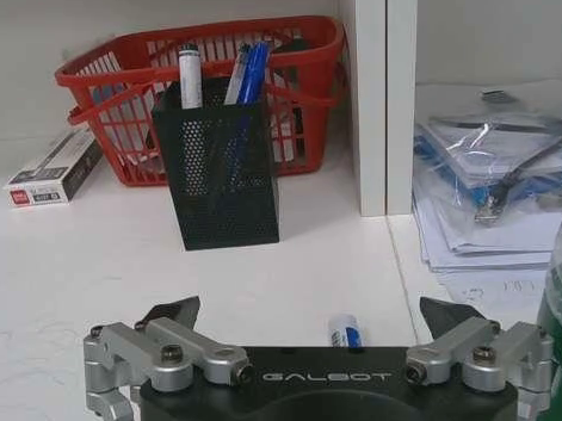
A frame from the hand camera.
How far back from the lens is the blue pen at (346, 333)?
Approximately 24.4 cm.
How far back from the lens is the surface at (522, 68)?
Approximately 53.1 cm.
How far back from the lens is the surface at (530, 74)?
Approximately 53.5 cm.
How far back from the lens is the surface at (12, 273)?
Approximately 35.5 cm.
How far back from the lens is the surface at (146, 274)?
Approximately 33.4 cm.
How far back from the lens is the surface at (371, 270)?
Approximately 31.2 cm.
